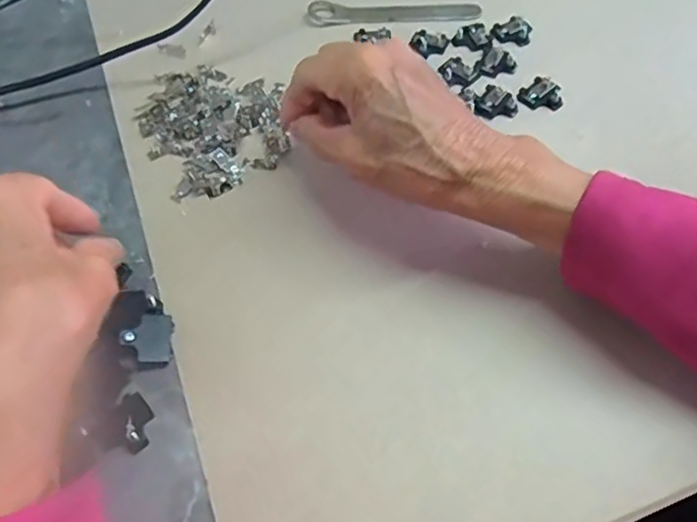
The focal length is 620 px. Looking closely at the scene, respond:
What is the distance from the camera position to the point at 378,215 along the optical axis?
1.075 feet

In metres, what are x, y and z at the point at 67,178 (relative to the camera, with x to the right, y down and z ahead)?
(-0.164, -0.048, 0.360)

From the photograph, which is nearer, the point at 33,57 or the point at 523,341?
the point at 523,341

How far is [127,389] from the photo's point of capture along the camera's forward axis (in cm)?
28.3

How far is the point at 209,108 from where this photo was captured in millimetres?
379

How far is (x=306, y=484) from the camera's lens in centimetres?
25.3

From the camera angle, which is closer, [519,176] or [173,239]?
[519,176]

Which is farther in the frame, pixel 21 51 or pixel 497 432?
pixel 21 51

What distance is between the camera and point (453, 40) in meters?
0.402

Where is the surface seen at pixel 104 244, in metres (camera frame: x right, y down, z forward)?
(-0.111, -0.008, 0.280)

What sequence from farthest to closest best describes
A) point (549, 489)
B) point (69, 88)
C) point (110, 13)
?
point (110, 13), point (69, 88), point (549, 489)

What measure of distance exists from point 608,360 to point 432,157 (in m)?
0.122

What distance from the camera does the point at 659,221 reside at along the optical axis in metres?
0.241

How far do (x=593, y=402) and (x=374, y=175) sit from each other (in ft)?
0.456

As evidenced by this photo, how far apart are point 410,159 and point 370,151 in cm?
2.3

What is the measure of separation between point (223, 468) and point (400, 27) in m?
0.301

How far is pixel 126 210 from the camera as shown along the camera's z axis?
0.342 metres

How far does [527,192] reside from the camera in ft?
0.849

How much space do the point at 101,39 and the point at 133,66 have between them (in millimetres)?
43

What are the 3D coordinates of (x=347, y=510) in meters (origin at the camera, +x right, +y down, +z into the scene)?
(-0.001, 0.101, 0.250)

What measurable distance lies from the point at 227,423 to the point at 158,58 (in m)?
0.256

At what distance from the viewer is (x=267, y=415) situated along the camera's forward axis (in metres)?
0.273

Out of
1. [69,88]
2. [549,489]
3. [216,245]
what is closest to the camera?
[549,489]
